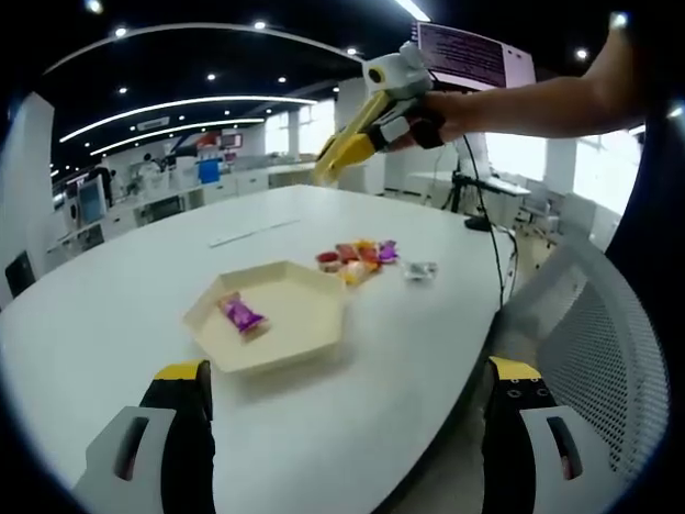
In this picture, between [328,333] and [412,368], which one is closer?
[412,368]

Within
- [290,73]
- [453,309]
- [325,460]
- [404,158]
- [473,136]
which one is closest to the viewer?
[325,460]

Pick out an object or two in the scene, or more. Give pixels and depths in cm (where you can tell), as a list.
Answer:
- shiny purple wrapper [244, 314]: 26.7 cm
- desk [120, 291]
- pale cream hexagonal tray [306, 335]: 26.0 cm

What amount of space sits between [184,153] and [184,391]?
6439 mm

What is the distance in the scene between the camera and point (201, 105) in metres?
4.074

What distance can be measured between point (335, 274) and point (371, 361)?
19.4 centimetres

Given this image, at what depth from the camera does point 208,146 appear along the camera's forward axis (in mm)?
4697

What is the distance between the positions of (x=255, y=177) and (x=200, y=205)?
707 mm

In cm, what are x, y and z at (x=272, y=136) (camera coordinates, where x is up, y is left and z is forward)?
(324.7, 188.9, 548.3)

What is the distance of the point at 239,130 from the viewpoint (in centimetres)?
541.2

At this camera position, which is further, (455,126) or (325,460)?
(455,126)

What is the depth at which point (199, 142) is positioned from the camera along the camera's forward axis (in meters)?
4.723

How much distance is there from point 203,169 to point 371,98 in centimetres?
248.9

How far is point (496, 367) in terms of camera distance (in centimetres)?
8.5

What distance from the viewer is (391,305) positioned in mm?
320

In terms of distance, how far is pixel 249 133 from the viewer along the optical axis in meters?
5.376

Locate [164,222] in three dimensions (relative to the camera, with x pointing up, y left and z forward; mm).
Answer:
(157, 784, 792)

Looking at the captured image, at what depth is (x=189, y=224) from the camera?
0.720 meters
